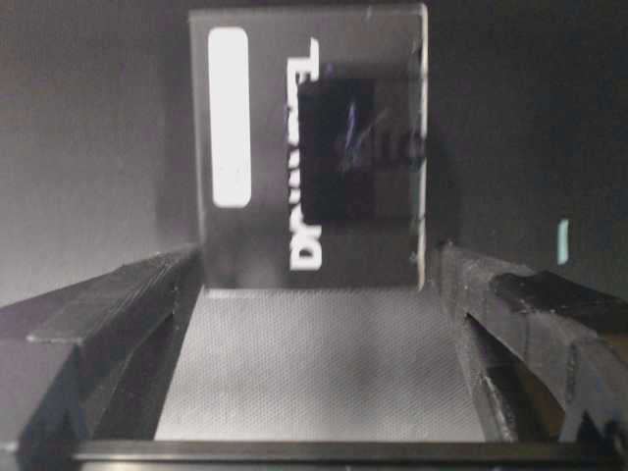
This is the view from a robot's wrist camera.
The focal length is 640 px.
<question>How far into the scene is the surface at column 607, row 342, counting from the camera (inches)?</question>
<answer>around 3.6 in</answer>
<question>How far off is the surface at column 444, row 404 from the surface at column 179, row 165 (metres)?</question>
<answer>around 0.114 m</answer>
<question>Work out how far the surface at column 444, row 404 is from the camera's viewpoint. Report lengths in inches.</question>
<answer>around 8.1 in</answer>
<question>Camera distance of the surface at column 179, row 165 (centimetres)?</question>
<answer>around 19.2 cm</answer>
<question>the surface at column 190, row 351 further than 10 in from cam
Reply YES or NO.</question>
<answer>NO</answer>
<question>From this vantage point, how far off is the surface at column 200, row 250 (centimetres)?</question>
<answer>around 14.9 cm</answer>
